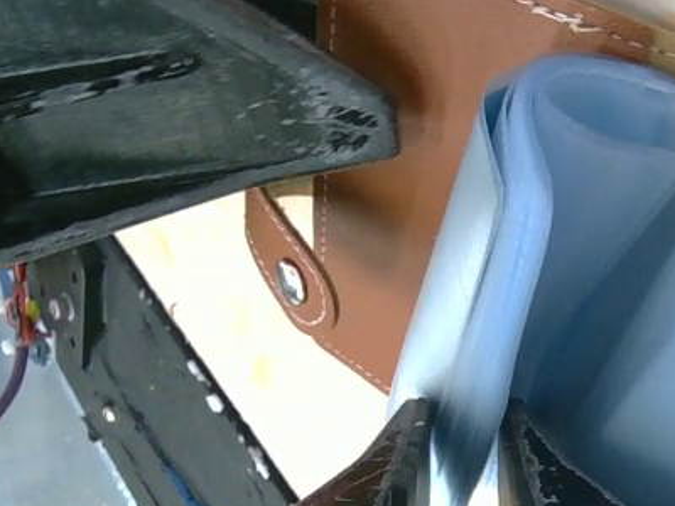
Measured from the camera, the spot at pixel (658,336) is 4.1 inches away.
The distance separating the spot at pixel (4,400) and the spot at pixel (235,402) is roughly 8.5 inches.
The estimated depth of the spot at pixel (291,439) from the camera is 9.5 inches.
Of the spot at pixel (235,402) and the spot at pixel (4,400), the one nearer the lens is the spot at pixel (235,402).
